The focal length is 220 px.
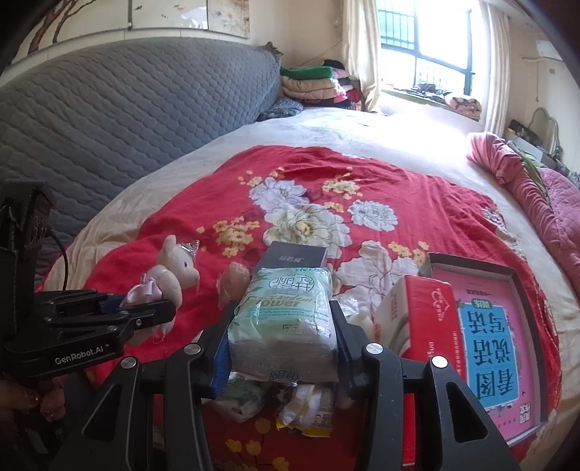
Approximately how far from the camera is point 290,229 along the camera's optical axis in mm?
393

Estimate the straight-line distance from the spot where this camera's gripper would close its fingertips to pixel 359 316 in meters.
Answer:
0.11

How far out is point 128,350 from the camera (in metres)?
0.22

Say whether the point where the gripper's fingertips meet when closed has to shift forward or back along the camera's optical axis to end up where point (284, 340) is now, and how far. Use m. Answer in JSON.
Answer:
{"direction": "back", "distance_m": 0.042}

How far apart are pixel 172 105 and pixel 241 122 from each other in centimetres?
51.1

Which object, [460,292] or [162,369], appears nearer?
[162,369]

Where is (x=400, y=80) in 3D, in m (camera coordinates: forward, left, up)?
(2.245, -1.661, 2.426)

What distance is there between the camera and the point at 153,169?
0.65 meters

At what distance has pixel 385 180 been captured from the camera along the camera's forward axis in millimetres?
539

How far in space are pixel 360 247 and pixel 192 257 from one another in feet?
0.85

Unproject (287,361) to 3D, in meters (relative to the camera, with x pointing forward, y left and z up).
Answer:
(0.088, -0.001, -0.049)

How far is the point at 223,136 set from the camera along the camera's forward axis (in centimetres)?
91.3

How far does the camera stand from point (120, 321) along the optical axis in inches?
4.25

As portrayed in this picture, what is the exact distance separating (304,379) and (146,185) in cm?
68.0

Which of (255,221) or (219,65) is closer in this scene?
(255,221)

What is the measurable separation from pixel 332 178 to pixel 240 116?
859mm

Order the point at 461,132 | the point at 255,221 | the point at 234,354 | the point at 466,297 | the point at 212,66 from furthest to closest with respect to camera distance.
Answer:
the point at 461,132
the point at 212,66
the point at 255,221
the point at 466,297
the point at 234,354

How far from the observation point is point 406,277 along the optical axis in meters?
0.20

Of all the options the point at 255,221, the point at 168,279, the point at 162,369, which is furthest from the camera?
the point at 255,221

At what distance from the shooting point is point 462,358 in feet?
0.43

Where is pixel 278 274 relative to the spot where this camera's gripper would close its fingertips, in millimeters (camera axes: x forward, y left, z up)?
(3, 6, 21)

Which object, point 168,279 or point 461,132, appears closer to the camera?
point 168,279

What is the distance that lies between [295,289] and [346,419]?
168mm

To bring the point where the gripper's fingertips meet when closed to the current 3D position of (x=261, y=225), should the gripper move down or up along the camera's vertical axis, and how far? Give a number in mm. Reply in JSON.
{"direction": "up", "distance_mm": 79}

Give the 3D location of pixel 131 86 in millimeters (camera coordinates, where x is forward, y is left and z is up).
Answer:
(464, 516, 541)

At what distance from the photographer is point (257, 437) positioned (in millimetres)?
160

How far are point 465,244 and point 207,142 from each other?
101.9 centimetres
